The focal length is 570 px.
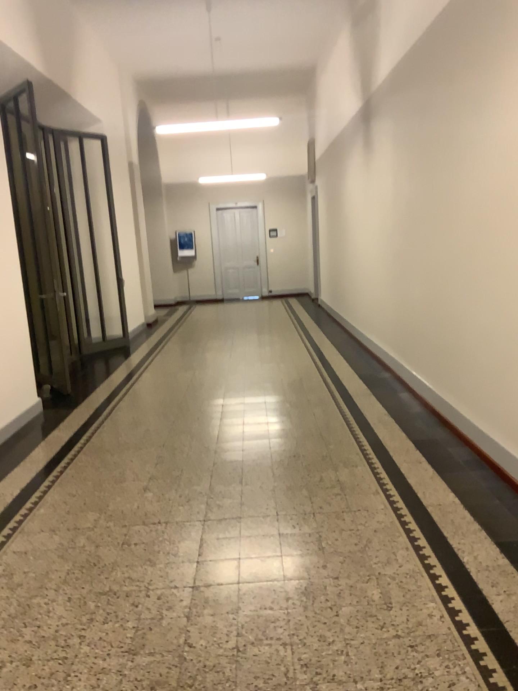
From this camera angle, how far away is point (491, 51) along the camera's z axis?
328 centimetres

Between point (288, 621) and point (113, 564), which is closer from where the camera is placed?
point (288, 621)

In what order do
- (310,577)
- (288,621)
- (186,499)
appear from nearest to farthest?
1. (288,621)
2. (310,577)
3. (186,499)

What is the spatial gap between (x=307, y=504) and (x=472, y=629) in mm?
1224

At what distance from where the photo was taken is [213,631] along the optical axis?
2211 millimetres

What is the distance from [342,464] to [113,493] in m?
1.48

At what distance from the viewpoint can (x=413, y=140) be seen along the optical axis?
4.84 metres

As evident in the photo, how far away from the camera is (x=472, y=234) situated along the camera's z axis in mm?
3648

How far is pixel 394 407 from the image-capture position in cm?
480

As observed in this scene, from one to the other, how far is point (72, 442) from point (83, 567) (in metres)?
2.01

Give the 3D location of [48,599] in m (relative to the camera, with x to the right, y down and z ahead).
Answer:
(-0.91, 1.13, 2.47)

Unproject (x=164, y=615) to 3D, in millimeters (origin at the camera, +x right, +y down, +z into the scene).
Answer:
(-379, 1129, 2320)

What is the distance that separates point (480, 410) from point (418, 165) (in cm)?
218

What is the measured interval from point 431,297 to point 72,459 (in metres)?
3.01

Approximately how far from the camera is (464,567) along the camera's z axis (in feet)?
8.17

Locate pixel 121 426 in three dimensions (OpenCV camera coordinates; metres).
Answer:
(-1.17, 0.76, 4.87)

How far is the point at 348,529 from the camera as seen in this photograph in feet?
9.56

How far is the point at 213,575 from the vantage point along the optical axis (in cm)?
258

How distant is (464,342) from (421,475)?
981 mm

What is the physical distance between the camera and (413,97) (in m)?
4.78

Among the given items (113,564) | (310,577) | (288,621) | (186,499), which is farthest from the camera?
(186,499)

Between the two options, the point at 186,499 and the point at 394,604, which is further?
the point at 186,499
